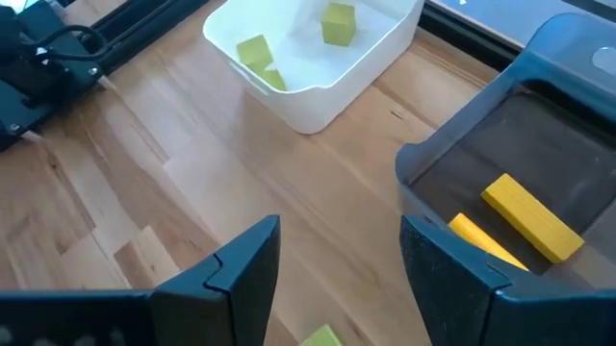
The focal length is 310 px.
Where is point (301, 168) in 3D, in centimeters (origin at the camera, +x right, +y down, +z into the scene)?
(-1.2, -0.5, 31.4)

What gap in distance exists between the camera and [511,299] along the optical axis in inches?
2.20

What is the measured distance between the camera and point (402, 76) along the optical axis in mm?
343

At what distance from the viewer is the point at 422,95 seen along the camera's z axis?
32.9 centimetres

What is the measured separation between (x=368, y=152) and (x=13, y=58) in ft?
1.29

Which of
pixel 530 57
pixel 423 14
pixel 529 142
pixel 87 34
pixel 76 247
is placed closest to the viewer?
pixel 530 57

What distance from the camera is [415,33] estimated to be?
1.186ft

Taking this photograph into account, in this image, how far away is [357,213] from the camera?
11.30 inches

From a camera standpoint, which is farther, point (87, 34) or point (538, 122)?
point (87, 34)

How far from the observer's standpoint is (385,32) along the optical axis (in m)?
0.37

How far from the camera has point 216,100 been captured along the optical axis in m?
0.37

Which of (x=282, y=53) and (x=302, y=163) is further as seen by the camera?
(x=282, y=53)

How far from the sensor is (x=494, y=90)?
284mm

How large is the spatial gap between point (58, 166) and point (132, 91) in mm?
123

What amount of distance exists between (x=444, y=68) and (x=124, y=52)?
40.5cm

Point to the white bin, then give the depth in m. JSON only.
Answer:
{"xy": [318, 58], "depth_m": 0.366}

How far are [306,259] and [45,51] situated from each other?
38.9 centimetres

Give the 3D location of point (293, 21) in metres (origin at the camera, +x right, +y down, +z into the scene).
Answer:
(-0.025, -0.185, 0.378)
